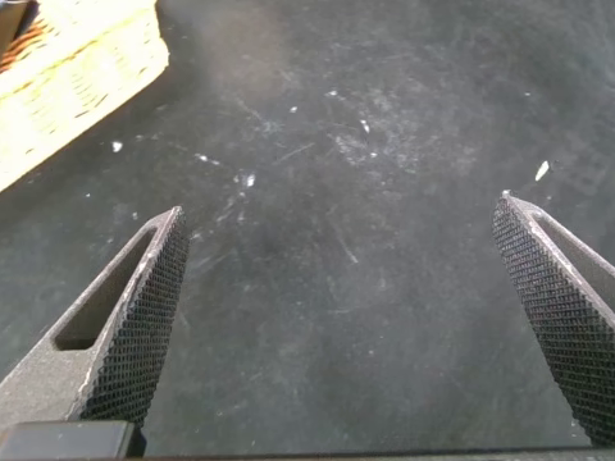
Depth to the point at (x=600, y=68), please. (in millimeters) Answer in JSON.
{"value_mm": 385}
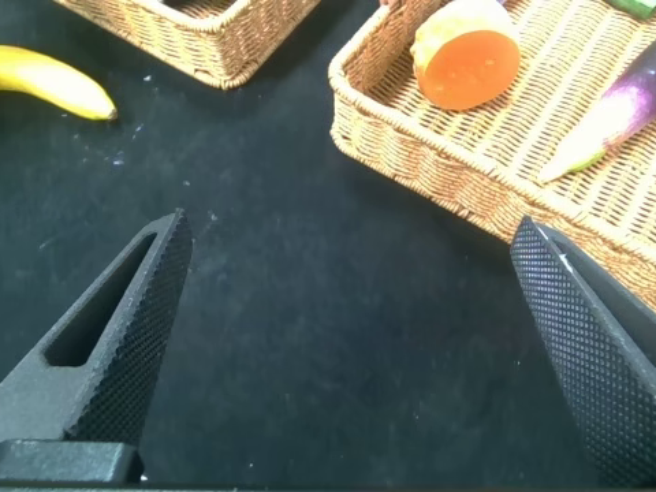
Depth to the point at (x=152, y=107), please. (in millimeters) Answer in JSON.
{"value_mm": 389}
